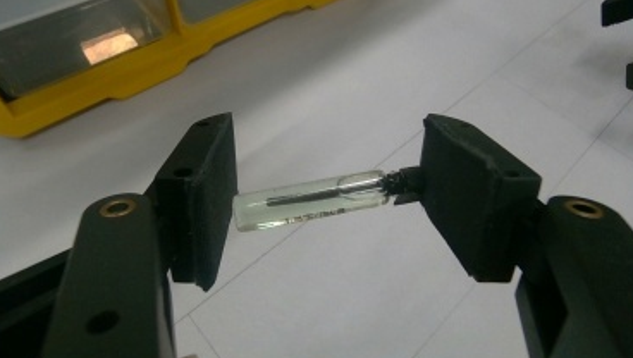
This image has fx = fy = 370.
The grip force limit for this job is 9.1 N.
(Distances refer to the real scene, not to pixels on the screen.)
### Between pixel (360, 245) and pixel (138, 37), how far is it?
Around 21cm.

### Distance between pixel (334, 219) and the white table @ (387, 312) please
approx 6cm

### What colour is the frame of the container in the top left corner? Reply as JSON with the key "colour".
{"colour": "yellow"}

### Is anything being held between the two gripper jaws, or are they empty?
The jaws are holding a small glass vial between them.

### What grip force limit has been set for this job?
The grip force limit is set to 9.1 N.

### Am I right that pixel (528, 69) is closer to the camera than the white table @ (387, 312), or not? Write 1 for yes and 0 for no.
0

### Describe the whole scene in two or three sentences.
Two black gripper jaws hold a small clear glass vial with a dark cap over a pale surface marked with thin lines. A yellow-framed container with a clear panel sits at the top left. Part of another dark object shows at the top right edge.

